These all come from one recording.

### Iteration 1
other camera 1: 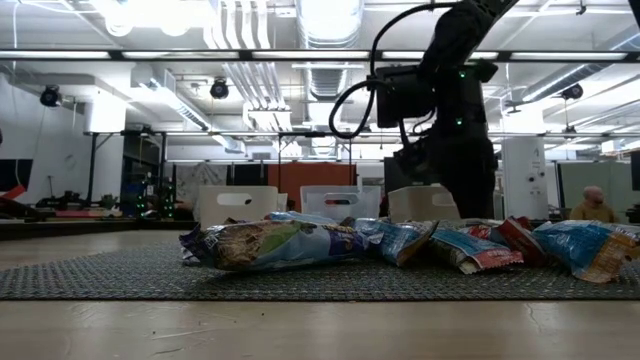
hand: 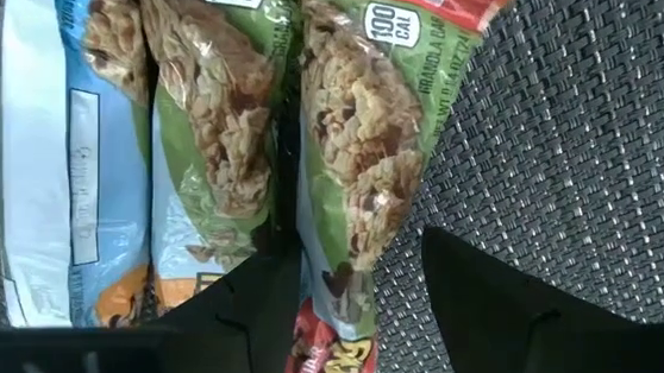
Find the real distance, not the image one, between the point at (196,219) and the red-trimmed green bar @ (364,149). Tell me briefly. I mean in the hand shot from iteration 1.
Straight line: 4.5 cm.

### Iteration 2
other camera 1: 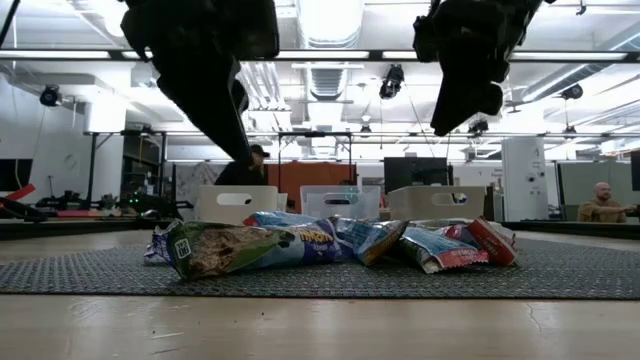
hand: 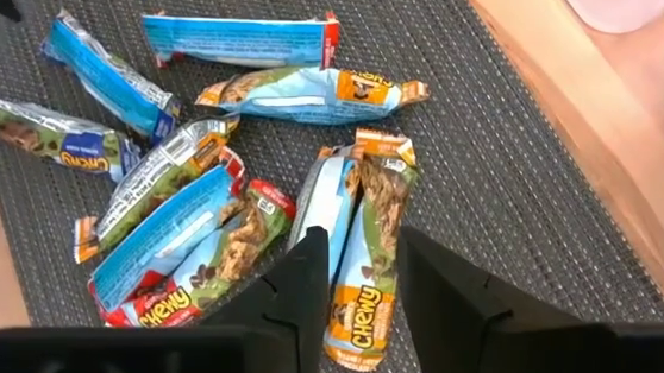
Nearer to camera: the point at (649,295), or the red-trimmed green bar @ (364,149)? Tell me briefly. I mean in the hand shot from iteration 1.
The red-trimmed green bar @ (364,149) sits closer.
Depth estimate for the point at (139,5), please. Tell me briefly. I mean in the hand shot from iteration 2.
The camera is 28.8 cm from the point at (139,5).
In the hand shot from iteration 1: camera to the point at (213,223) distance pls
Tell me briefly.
Close to 9.2 cm.
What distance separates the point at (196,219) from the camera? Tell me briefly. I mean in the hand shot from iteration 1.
The depth is 9.2 cm.
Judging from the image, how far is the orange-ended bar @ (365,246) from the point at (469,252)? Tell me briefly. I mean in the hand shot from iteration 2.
They're about 6.2 cm apart.
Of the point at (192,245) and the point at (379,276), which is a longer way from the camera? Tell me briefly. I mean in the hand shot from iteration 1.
The point at (379,276) lies farther out.
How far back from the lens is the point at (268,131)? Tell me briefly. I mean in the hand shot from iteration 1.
Maybe 8.4 cm.
